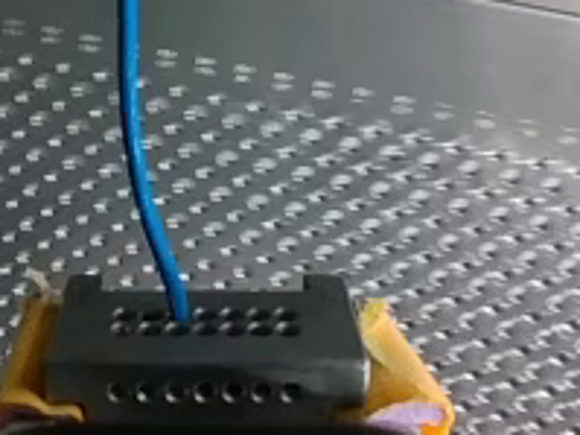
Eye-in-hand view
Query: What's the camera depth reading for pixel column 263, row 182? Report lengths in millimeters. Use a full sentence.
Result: Pixel column 263, row 182 lies at roughly 458 millimetres from the camera.
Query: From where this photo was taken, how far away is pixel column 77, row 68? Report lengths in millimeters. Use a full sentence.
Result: From the lens, pixel column 77, row 68 is about 441 millimetres away.
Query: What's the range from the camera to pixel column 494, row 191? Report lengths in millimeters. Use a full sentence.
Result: Pixel column 494, row 191 lies at roughly 456 millimetres from the camera.
